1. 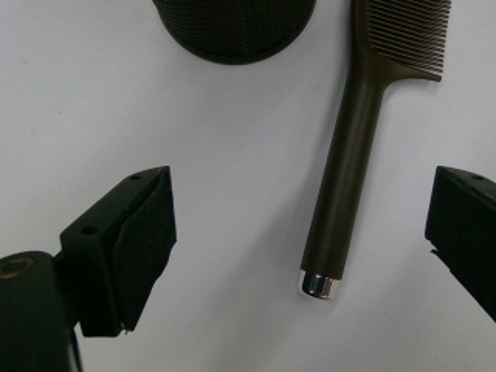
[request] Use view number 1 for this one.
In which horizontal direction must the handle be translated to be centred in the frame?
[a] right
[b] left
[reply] b
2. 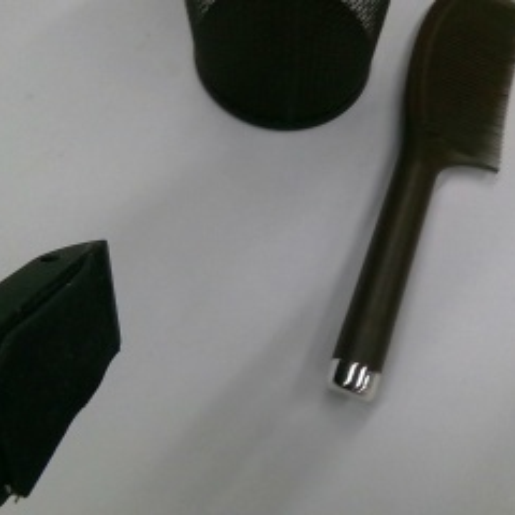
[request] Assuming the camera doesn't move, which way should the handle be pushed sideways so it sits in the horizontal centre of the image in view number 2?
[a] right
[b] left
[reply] b
